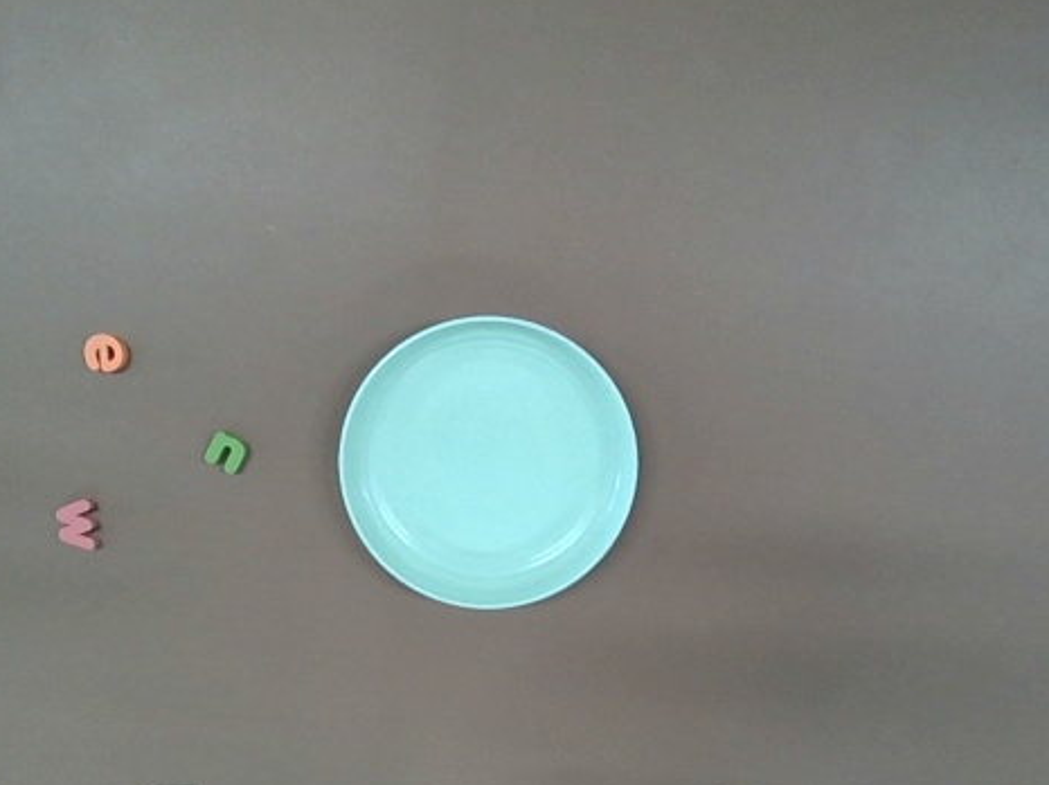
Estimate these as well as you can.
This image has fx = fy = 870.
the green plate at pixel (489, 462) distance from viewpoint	59.7 cm.
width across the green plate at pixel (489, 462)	19.8 cm.
